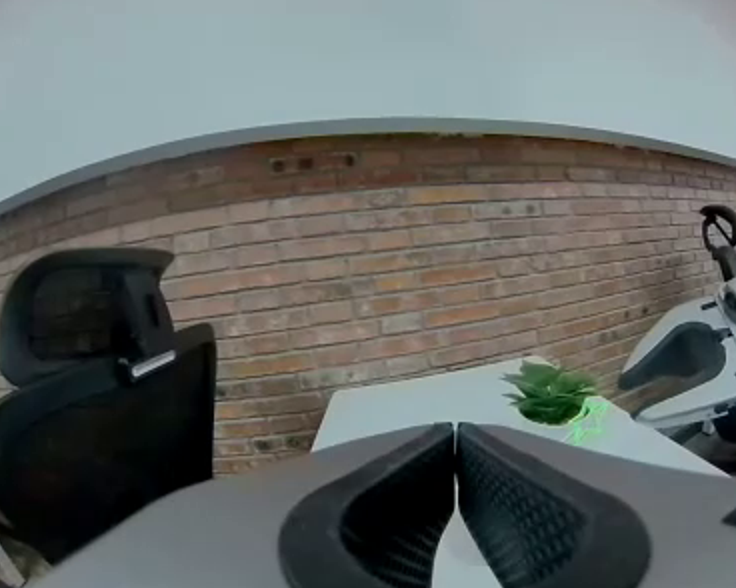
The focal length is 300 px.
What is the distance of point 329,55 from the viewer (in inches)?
25.54

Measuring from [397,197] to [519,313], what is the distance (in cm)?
51.4

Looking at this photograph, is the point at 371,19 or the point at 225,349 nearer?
the point at 371,19

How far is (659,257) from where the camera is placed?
2.731 ft

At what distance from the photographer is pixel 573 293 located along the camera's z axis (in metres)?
0.85

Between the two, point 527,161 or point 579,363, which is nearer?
point 527,161

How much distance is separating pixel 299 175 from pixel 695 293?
1.65m

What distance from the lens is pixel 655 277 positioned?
2.759 ft

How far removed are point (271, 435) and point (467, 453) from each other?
0.93 m

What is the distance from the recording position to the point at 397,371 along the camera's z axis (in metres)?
0.87

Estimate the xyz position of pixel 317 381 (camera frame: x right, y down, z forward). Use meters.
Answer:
(-0.148, 0.245, 0.866)

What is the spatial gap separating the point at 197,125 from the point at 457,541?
966 millimetres

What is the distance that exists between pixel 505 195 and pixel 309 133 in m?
0.58

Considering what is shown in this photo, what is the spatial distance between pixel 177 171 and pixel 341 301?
23.99 inches

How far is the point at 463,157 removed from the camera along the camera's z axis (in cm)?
80.3

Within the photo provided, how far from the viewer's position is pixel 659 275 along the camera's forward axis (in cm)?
83.9

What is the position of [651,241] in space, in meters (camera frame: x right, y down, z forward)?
(1.079, -0.196, 0.827)

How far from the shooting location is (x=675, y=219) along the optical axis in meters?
0.81

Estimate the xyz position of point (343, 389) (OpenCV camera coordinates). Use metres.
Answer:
(-0.076, 0.270, 0.868)

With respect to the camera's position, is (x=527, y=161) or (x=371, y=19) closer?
(x=371, y=19)

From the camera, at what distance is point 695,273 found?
0.83 metres
